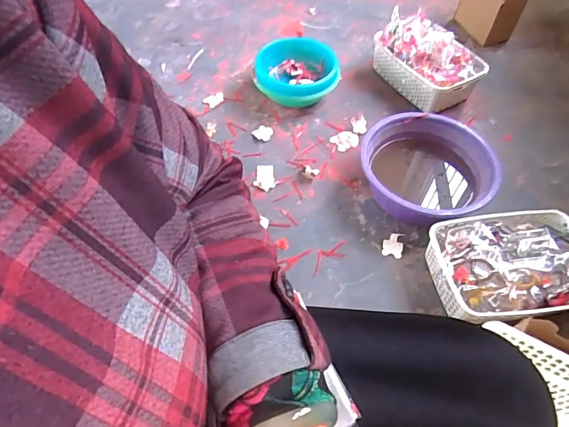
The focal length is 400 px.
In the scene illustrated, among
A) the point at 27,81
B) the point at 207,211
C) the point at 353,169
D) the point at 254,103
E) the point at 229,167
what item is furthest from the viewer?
the point at 254,103

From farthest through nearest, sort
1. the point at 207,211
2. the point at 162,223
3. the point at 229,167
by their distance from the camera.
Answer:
1. the point at 229,167
2. the point at 207,211
3. the point at 162,223

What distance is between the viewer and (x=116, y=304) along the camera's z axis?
18.6 centimetres

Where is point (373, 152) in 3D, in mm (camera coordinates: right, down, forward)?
(211, -147, 956)

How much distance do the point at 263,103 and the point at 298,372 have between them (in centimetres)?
100.0

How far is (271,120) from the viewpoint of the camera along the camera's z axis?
1109 millimetres

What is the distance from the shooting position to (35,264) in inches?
6.17

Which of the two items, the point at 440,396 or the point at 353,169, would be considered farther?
the point at 353,169

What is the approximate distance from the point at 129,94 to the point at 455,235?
2.429 feet

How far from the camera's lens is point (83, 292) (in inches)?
6.78

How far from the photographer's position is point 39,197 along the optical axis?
155 millimetres

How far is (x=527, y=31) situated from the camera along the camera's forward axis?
1.334 meters

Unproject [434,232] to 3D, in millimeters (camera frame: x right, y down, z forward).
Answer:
(294, 36, 809)

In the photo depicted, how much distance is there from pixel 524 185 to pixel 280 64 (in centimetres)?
71.5

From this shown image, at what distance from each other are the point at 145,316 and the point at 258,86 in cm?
98.1

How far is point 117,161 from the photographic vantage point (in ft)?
0.603

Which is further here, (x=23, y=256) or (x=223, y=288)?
(x=223, y=288)

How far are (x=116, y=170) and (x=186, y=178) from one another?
8.0 centimetres

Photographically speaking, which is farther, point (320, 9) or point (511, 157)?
point (320, 9)

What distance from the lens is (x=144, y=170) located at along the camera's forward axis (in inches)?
7.73

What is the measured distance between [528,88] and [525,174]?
339 millimetres

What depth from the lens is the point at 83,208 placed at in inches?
6.57

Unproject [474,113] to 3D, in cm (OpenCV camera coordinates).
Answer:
(52.4, -27.8, 111.3)
